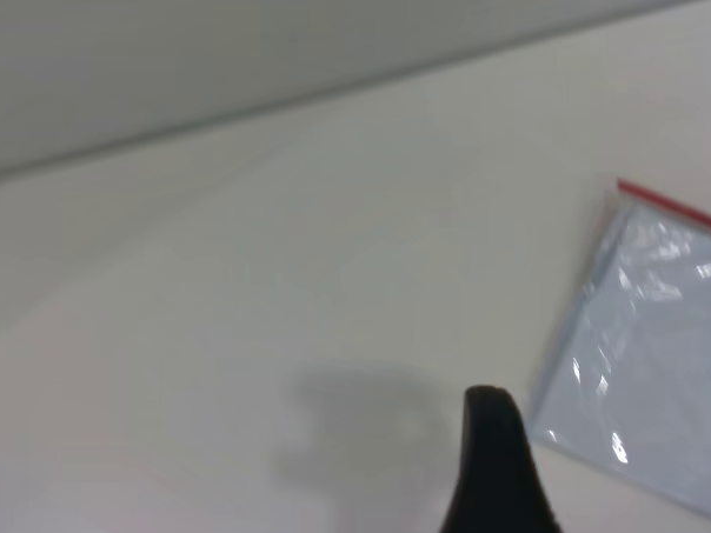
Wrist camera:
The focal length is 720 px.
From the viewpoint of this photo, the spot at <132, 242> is 65.1 centimeters away.
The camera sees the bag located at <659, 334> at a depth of 59.9 centimeters.
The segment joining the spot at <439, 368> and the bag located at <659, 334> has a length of 18.5 centimeters.
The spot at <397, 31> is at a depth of 59.0 centimeters.
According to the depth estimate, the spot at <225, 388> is 62.1 centimeters from the camera.
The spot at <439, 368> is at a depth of 61.1 centimeters.
